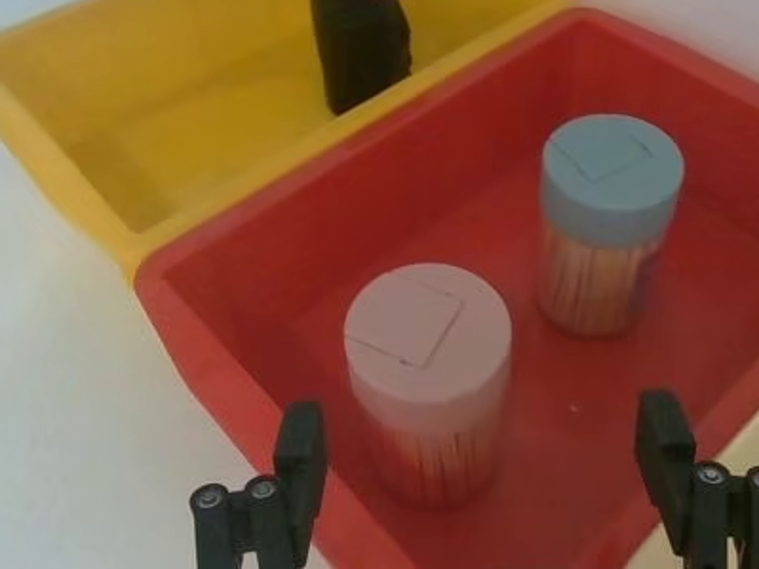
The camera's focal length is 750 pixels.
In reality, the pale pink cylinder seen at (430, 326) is 1.8 in wide.
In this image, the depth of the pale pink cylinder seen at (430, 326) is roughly 8.9 in.
